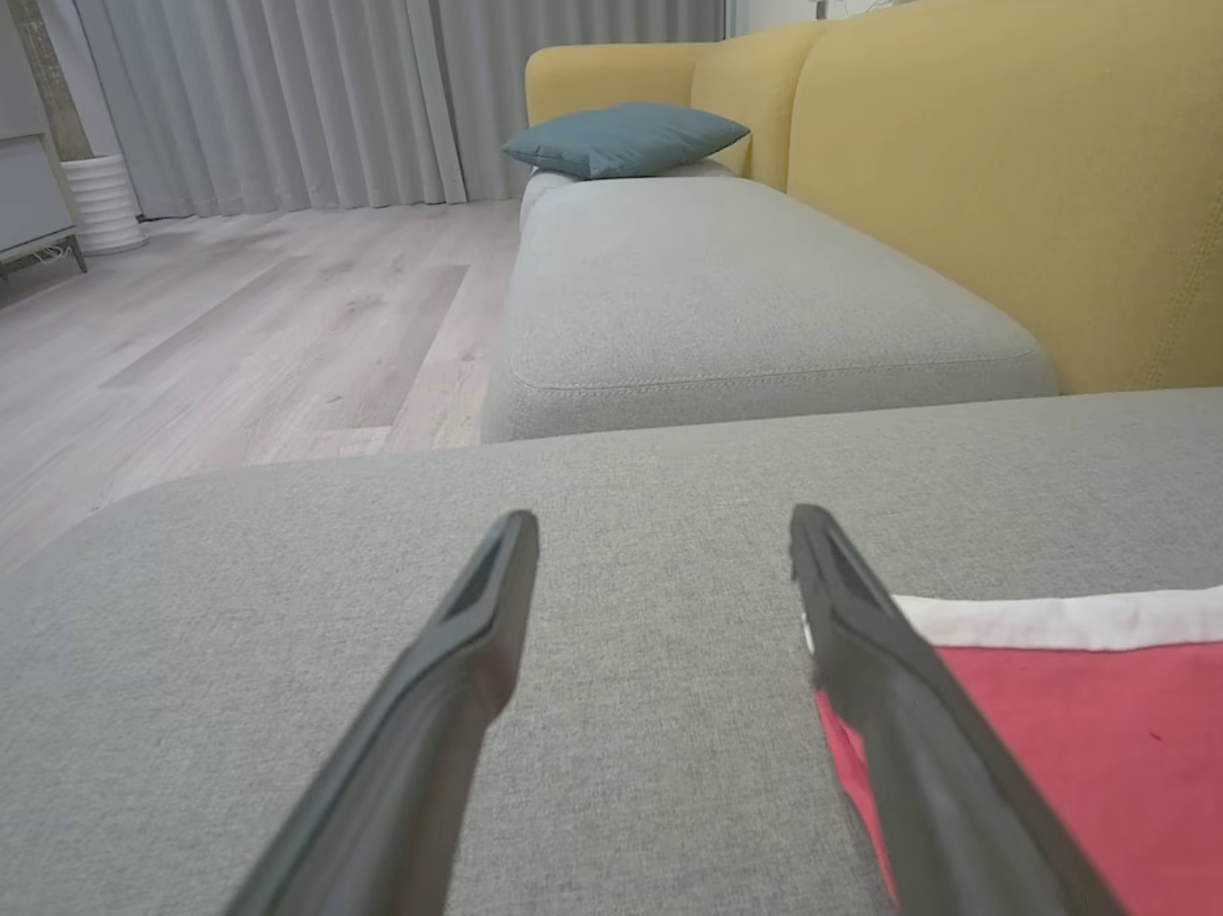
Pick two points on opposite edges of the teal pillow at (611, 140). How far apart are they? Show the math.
Real span: about 66.2 cm
Opposite edges: (501, 149), (748, 131)
Span in the image = sqrt((748 - 501)^2 + (149 - 131)^2) = 248 px
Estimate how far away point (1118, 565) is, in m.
0.265
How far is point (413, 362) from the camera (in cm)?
148.5
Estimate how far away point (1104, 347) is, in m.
0.617
